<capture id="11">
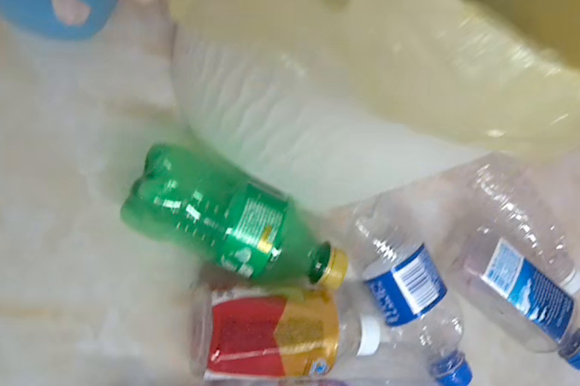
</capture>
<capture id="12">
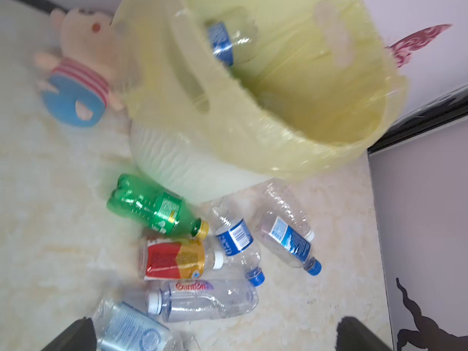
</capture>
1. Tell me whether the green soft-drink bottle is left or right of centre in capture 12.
left
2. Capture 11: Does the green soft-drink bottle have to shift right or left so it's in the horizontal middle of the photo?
right
